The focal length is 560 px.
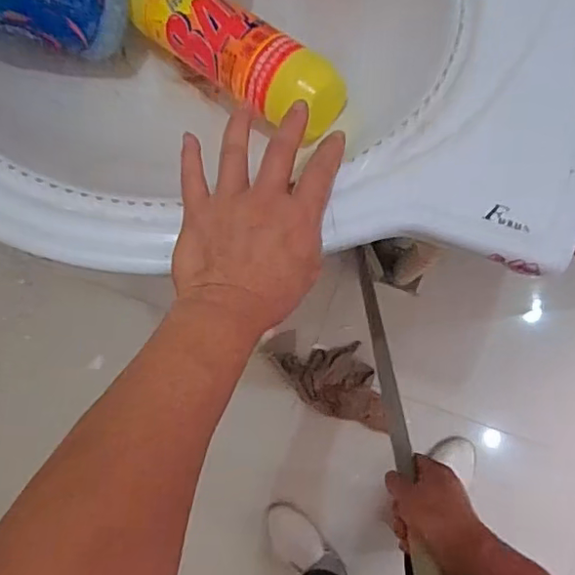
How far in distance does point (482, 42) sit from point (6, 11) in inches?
13.69

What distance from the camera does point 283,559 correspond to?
1.141m

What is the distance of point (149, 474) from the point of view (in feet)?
0.771

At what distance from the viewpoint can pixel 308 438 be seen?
1.174m

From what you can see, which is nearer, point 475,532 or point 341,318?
point 475,532

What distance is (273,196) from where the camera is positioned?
1.116ft

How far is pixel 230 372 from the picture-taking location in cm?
28.9

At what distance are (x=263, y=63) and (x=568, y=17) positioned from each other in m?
0.201

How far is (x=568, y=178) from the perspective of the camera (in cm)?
36.4

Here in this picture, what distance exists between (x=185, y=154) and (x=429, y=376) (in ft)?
3.175

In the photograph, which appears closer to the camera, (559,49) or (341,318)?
(559,49)

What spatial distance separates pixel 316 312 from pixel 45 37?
801 millimetres

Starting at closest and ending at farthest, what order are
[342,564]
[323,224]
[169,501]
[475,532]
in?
1. [169,501]
2. [323,224]
3. [475,532]
4. [342,564]

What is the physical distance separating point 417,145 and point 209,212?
0.460ft

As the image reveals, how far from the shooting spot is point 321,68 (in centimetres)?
42.9

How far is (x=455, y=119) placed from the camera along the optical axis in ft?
1.229

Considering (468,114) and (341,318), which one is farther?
(341,318)

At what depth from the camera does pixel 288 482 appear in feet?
3.848

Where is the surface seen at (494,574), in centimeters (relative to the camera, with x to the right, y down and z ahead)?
(14.7, 20.6, 39.8)

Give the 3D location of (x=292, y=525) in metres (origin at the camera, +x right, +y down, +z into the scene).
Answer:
(0.009, 0.502, 1.153)

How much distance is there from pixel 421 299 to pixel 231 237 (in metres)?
0.956

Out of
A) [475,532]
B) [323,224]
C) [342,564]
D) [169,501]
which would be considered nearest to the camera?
[169,501]

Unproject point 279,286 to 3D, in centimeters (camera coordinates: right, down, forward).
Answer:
(-0.5, 0.0, 32.7)
